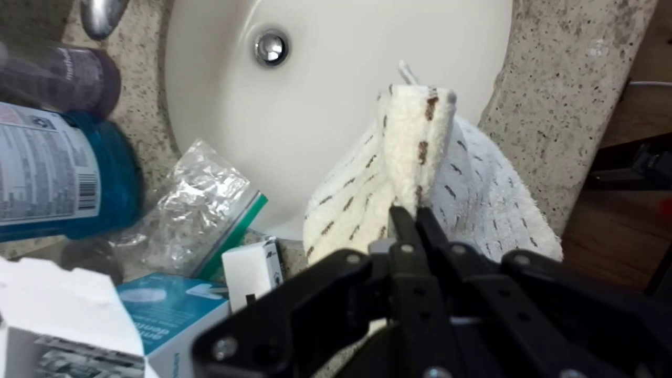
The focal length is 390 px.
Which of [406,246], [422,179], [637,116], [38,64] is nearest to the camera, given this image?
[406,246]

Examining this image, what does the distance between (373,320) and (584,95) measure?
31.4cm

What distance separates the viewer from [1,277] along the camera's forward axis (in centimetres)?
23.0

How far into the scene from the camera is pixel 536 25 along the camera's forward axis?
340mm

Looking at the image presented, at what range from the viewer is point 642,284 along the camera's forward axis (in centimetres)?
109.2

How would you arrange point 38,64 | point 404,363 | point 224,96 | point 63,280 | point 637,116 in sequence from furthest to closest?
point 637,116 > point 224,96 > point 38,64 > point 63,280 > point 404,363

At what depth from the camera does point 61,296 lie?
223 mm

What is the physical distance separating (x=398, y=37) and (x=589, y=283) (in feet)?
1.073

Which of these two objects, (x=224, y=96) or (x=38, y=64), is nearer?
(x=38, y=64)

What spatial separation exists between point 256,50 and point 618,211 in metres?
1.132

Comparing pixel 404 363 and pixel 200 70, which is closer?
pixel 404 363

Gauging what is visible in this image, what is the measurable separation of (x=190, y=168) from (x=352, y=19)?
225mm

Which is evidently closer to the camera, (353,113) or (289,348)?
(289,348)

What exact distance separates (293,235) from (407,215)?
0.819 ft

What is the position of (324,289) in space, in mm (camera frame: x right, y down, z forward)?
(-4, 27, 105)

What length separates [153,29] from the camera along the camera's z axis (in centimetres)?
40.4

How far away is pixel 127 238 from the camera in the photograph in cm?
40.1

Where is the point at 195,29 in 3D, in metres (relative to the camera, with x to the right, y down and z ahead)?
(-0.160, -0.179, 0.427)

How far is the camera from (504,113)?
34.6cm

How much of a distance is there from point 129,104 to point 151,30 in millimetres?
80

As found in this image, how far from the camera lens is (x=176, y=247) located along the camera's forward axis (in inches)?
15.66

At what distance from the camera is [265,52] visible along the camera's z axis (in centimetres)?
42.1

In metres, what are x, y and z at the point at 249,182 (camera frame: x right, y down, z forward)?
(-0.090, -0.008, 0.388)
